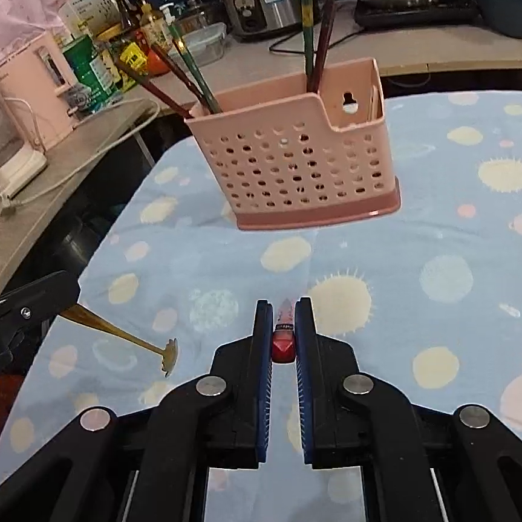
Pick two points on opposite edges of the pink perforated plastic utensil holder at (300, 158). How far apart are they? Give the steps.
Actual span ≈ 15.9 cm
Edge pixels: (278, 77), (308, 226)
Span in the image = √((308 - 278)² + (226 - 77)²) = 152 px
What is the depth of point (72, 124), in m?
0.77
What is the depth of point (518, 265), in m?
0.28
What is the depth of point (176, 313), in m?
0.37
